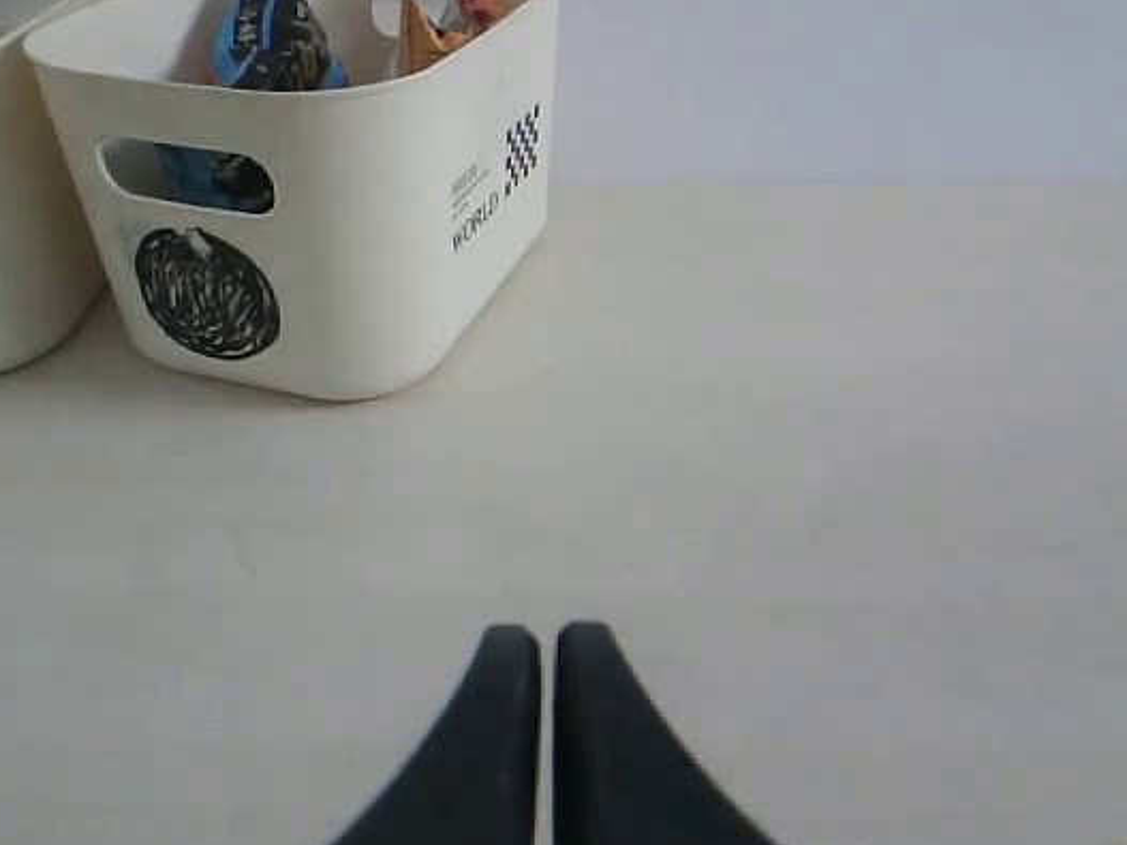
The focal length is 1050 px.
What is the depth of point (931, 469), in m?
0.429
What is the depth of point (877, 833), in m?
0.298
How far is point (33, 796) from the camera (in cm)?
30.8
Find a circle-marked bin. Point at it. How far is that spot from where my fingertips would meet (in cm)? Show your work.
Where the fingertips would meet: pixel (556, 695), depth ≈ 12.0 cm
Circle-marked bin: pixel (338, 294), depth ≈ 42.8 cm
Ahead = object depth - fingertip depth = 42.8 - 12.0 = 30.8 cm
Right of the fingertips ≈ -9.0 cm
Down from the fingertips ≈ -8.1 cm
Total distance = sqrt(ahead^2 + right^2 + down^2) = sqrt(30.8^2 + (-9.0)^2 + (-8.1)^2) = 33.1 cm
